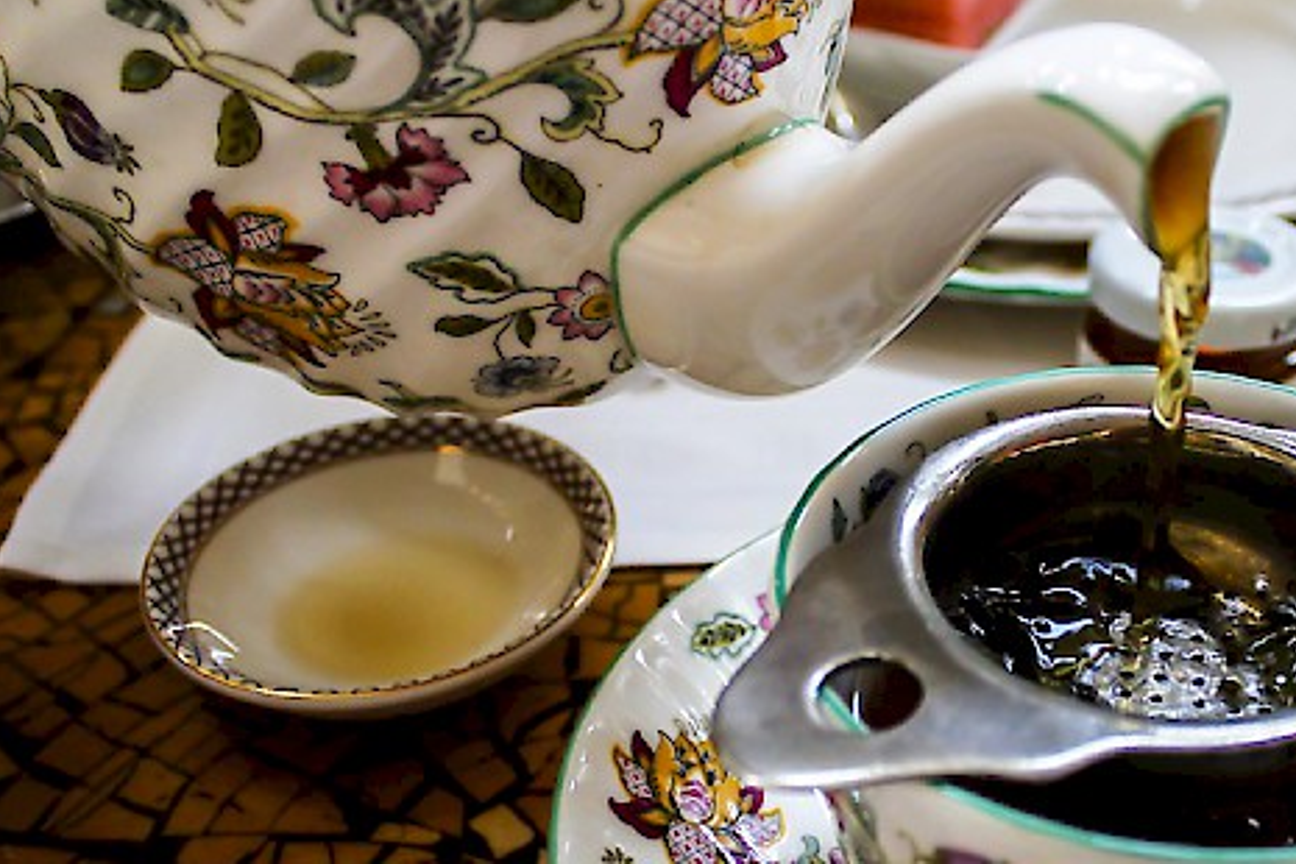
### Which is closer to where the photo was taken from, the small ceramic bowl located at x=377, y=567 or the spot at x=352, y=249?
the spot at x=352, y=249

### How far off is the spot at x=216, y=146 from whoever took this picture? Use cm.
roughly 30.9cm

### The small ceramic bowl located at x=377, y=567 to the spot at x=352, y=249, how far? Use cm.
roughly 8.7cm

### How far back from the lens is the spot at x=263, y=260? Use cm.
roughly 32.1cm

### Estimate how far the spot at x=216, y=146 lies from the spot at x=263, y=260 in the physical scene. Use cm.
roughly 2.0cm

